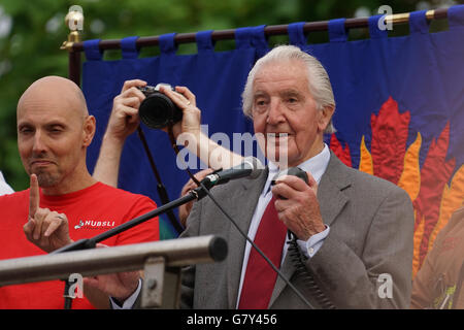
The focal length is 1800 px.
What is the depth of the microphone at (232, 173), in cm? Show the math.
Opposite edges: (205, 187), (261, 163)
True span across the view ≈ 19.5 cm
Span in pixels = sqrt((261 - 205)^2 + (187 - 163)^2) = 61 px
Distance = focal length * true span / span in pixels = 1800 * 19.5 / 61 = 575.4 cm
